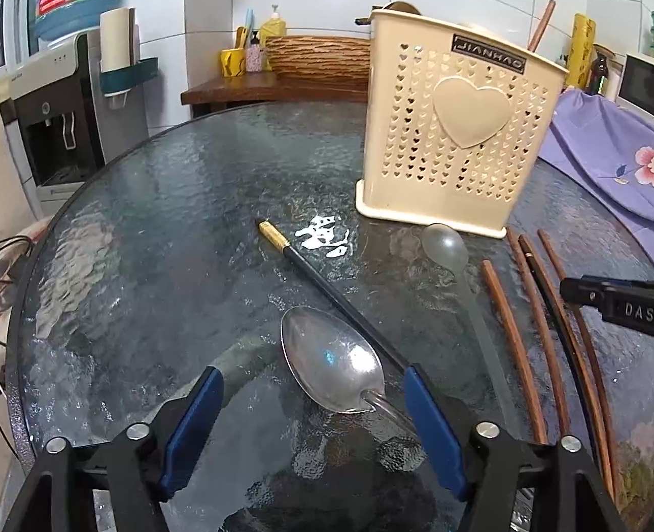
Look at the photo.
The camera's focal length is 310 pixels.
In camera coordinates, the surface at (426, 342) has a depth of 15.6 cm.
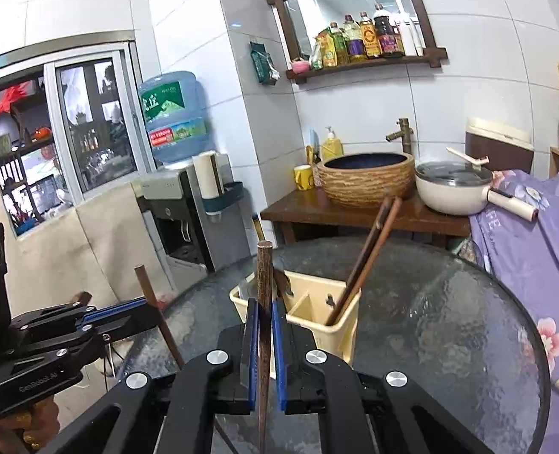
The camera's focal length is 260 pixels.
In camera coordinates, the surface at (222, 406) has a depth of 6.0 cm.
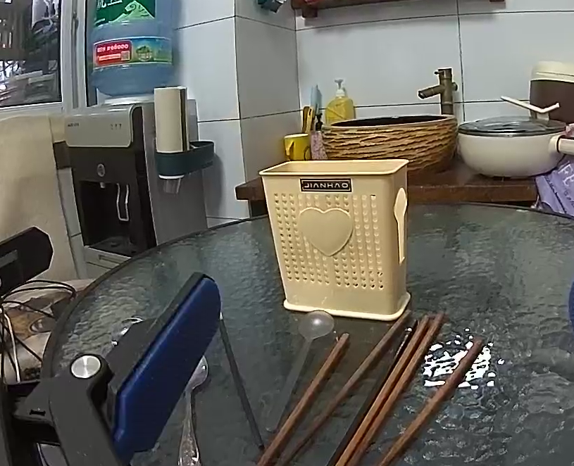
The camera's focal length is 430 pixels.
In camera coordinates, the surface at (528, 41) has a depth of 112.2 cm.
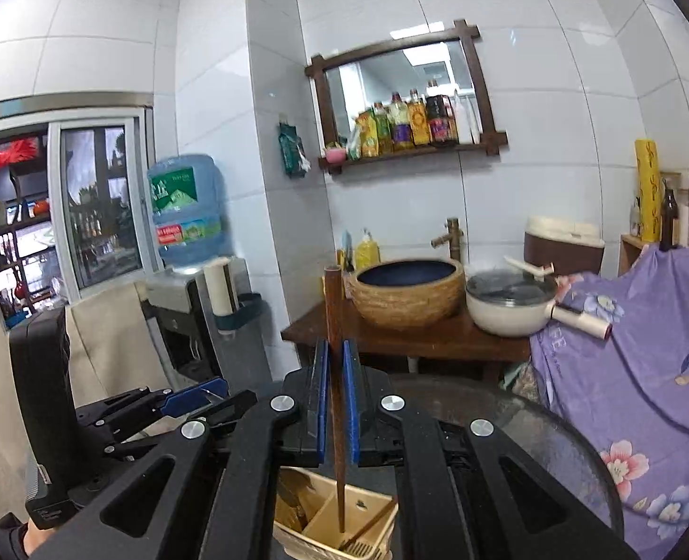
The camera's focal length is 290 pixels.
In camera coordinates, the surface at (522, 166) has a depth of 87.8 cm.
